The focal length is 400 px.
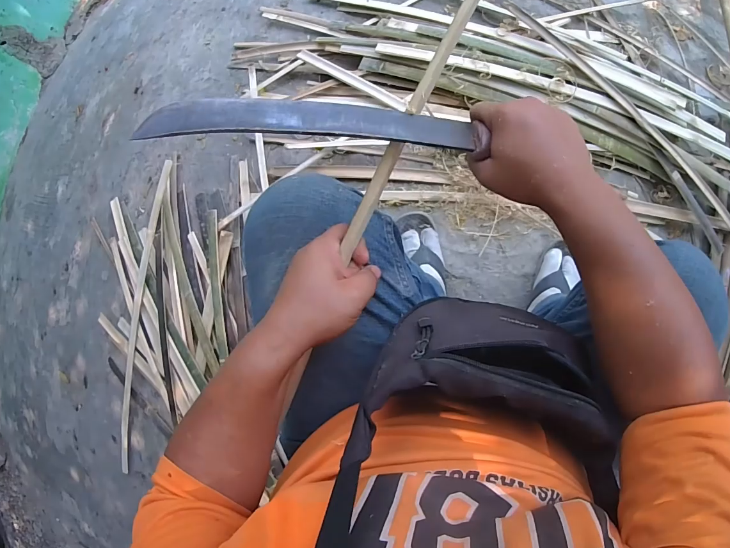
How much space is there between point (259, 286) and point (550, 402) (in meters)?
0.296

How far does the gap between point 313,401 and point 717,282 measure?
454mm

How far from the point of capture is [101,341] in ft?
2.875

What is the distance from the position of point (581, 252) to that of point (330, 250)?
21.0cm

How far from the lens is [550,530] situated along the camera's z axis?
196 mm

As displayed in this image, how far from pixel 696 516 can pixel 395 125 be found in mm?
371

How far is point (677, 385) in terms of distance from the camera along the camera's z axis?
217 millimetres

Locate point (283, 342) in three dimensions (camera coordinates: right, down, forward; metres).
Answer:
(-0.066, 0.054, 0.309)

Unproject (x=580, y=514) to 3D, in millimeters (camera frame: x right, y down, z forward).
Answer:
(147, 167, 206)

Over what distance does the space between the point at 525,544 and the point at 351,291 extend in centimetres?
23.9

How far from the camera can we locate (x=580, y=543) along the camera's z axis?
0.582ft

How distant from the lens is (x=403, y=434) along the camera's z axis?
30.9 cm

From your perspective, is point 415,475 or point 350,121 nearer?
point 415,475

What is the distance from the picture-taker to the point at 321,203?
397 mm

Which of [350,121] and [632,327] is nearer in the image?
[632,327]

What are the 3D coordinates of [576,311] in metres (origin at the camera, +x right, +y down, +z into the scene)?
(0.224, 0.038, 0.373)

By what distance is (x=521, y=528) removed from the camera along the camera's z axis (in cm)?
20.5

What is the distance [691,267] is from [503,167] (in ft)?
0.719

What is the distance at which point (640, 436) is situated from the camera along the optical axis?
0.785 ft

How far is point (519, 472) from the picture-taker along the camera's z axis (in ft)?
0.872
